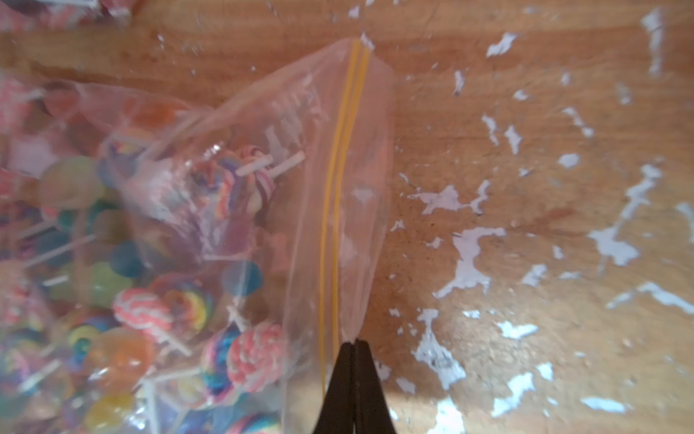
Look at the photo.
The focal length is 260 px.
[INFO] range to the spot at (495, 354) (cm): 11
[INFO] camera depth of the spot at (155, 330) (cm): 10
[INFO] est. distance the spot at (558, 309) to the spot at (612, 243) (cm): 3
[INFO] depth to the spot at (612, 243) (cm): 10
